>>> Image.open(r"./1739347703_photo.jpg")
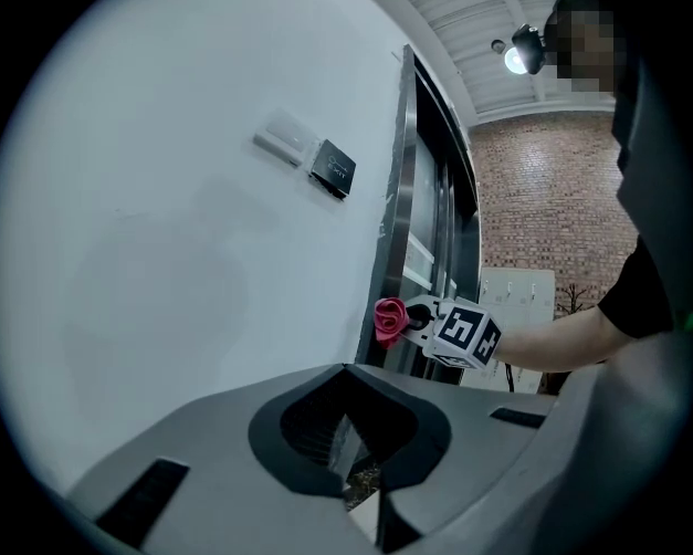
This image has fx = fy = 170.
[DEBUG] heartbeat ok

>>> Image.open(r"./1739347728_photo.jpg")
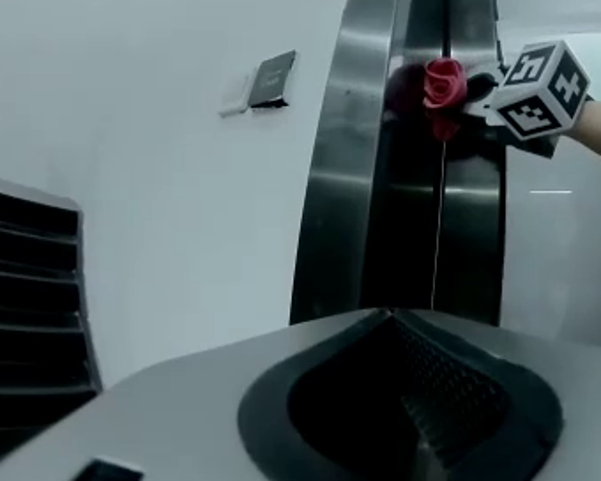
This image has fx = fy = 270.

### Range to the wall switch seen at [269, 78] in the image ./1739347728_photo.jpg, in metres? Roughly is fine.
0.42m

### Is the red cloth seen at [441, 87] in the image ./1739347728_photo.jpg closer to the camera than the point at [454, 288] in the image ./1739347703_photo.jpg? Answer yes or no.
Yes

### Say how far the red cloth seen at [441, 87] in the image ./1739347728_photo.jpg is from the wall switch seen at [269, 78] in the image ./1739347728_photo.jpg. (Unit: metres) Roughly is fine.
0.30m

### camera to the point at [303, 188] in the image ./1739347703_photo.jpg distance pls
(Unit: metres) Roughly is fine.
0.25m

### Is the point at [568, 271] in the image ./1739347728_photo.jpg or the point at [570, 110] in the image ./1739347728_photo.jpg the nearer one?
The point at [570, 110] in the image ./1739347728_photo.jpg

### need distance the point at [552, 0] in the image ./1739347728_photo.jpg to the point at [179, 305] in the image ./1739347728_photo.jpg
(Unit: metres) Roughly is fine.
0.93m

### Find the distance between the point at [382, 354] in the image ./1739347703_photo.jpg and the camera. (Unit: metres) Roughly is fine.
0.36m

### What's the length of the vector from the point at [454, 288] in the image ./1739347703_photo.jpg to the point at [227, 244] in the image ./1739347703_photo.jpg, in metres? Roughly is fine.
1.82m

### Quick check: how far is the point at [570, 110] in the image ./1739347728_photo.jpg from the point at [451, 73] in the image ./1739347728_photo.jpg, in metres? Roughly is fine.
0.17m

